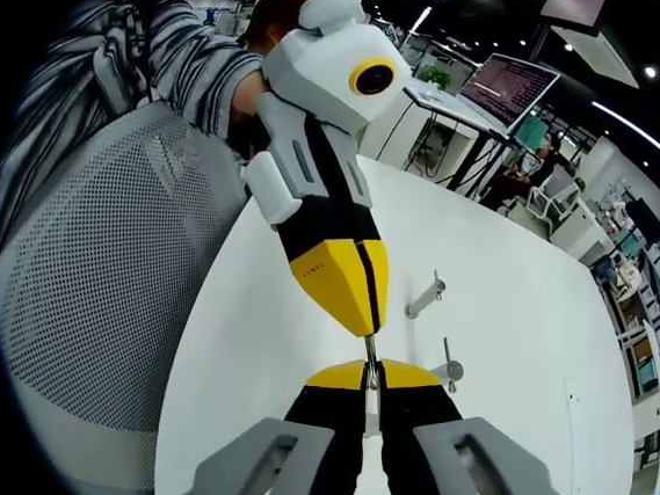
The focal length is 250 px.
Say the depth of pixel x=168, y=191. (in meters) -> About 0.205 m.
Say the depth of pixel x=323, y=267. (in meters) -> About 0.100 m.
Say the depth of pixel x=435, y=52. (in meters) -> About 3.082 m.
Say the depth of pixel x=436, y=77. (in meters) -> About 2.104 m.
